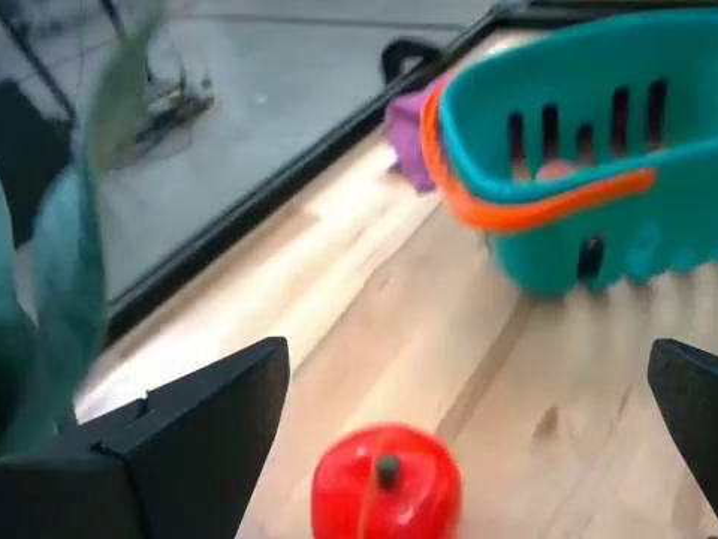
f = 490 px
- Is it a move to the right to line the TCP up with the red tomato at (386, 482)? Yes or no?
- no
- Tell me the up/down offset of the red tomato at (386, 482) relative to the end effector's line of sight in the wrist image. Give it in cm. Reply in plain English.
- 7.5 centimetres down relative to the gripper axis.
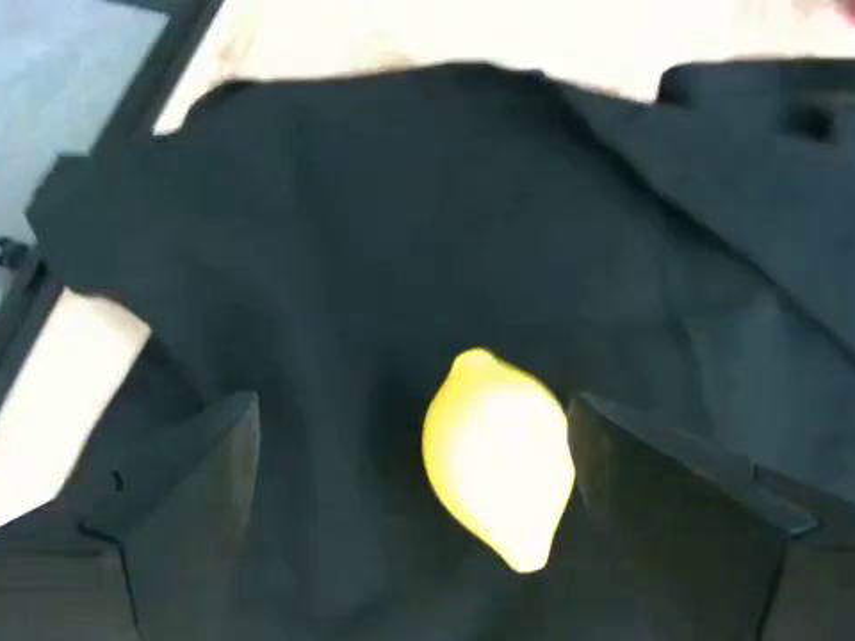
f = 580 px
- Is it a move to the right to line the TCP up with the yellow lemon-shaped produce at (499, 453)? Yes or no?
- yes
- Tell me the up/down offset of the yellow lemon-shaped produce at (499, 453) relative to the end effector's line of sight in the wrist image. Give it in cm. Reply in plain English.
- 3.3 centimetres down relative to the gripper axis.
